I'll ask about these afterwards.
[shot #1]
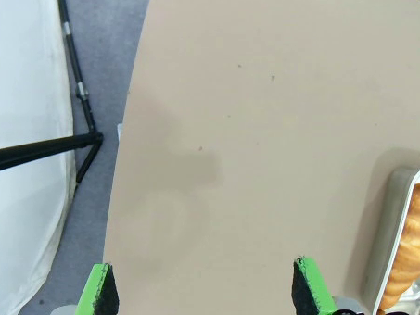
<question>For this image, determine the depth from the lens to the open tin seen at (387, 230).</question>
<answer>about 308 mm</answer>
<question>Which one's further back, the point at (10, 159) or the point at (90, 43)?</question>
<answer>the point at (90, 43)</answer>
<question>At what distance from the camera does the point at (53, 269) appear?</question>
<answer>about 1230 mm</answer>
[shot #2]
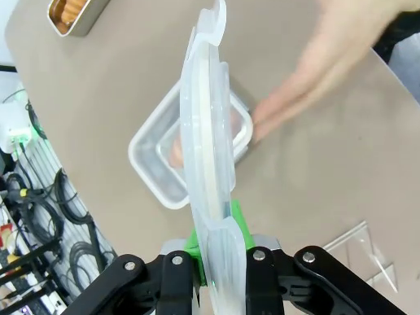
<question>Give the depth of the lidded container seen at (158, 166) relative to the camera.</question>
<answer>about 504 mm</answer>
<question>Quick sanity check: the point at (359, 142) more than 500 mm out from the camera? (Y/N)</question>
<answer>N</answer>
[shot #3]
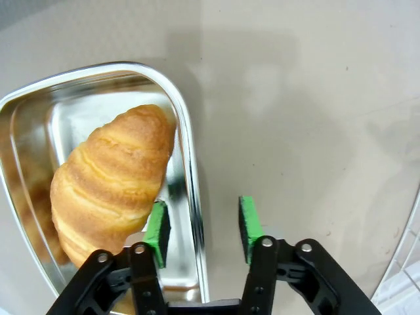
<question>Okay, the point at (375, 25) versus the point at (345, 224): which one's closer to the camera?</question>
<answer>the point at (375, 25)</answer>
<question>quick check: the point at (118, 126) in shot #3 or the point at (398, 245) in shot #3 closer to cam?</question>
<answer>the point at (118, 126) in shot #3</answer>
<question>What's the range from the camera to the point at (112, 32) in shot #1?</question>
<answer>about 1114 mm</answer>
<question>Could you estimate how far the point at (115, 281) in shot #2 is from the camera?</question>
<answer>about 98 mm</answer>
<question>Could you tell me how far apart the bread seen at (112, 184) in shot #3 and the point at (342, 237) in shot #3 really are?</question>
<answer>about 177 mm</answer>
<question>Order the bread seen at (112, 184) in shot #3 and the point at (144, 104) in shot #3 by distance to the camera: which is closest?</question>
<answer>the bread seen at (112, 184) in shot #3</answer>
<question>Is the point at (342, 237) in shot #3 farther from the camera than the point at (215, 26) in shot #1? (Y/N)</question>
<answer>N</answer>
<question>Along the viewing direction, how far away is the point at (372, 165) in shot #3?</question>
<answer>about 149 mm</answer>
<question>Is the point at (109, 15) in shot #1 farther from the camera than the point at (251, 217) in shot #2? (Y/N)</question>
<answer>Y</answer>
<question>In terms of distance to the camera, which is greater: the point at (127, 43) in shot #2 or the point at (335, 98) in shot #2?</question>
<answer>the point at (127, 43) in shot #2</answer>
